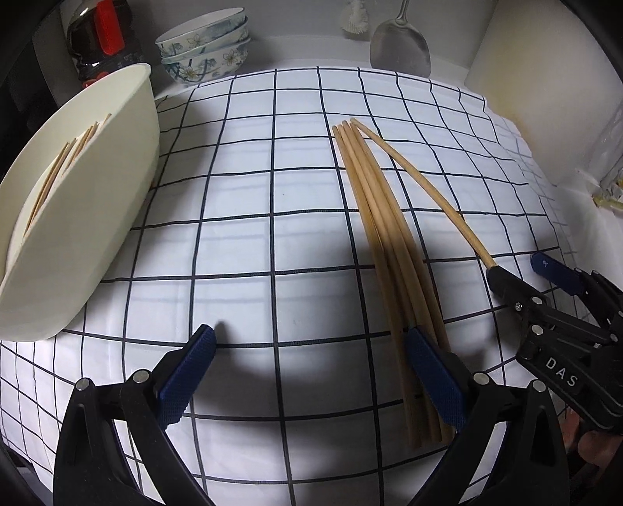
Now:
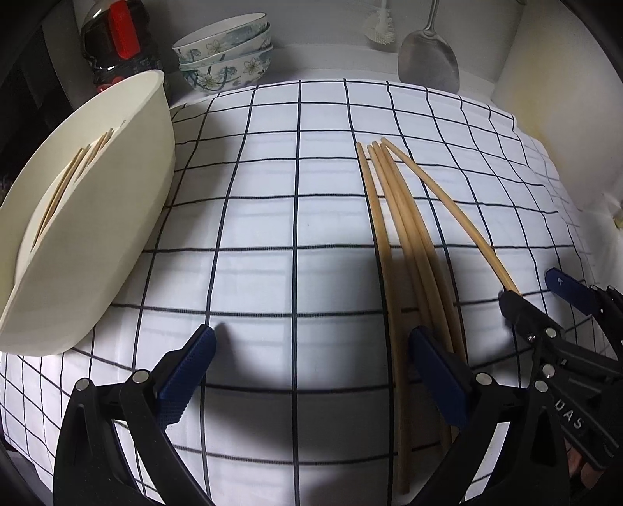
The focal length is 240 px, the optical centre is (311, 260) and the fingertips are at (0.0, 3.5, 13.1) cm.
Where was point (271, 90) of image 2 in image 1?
[248, 79]
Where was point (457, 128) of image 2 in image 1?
[426, 108]
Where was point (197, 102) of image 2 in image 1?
[178, 93]
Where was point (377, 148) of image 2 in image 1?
[346, 127]
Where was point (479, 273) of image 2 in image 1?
[447, 235]
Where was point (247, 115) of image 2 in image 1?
[226, 103]
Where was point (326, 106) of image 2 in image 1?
[300, 92]
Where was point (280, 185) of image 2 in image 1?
[257, 162]
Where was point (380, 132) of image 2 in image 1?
[350, 113]
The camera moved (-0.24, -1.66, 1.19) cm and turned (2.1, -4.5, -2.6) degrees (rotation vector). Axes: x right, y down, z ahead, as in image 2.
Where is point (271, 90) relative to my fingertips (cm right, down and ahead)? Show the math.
Same point in image 1: (248, 79)
Lens distortion: too large to triangulate
Depth ≈ 19.7 cm
Right of the camera ≈ -4.1 cm
Down from the camera ≈ -17.2 cm
From the fingertips = (right, down, depth) - fingertips = (-4.1, -17.2, 19.7) - (0.0, 3.5, 13.1) = (-4.1, -20.7, 6.6) cm
Would the fingertips close on that exact spot? no
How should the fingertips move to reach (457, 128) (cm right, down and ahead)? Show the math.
Same point in image 1: (426, 108)
Lens distortion: too large to triangulate
Depth ≈ 19.5 cm
Right of the camera ≈ 15.8 cm
Down from the camera ≈ -14.3 cm
From the fingertips = (right, down, depth) - fingertips = (15.8, -14.3, 19.5) - (0.0, 3.5, 13.1) = (15.8, -17.8, 6.4) cm
Would the fingertips close on that exact spot? no
